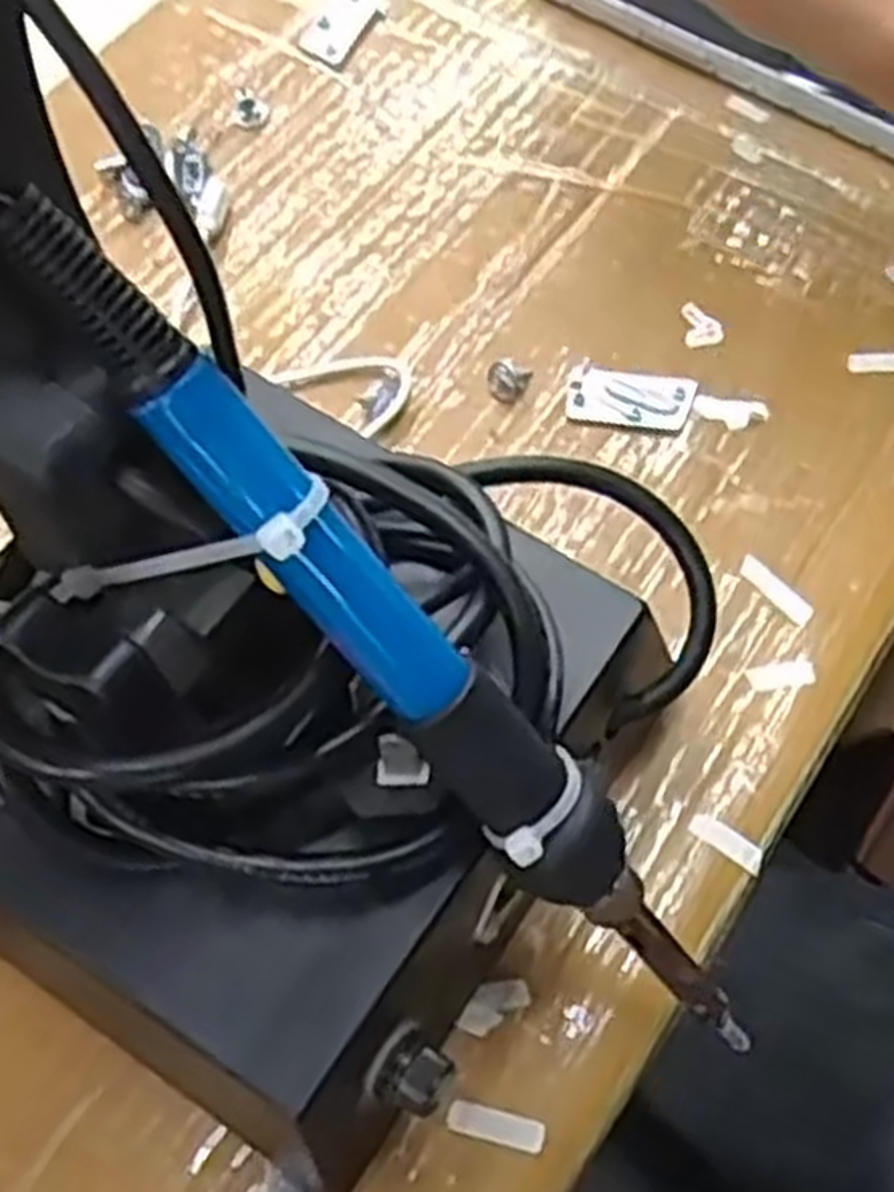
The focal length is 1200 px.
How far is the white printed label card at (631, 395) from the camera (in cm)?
33.6
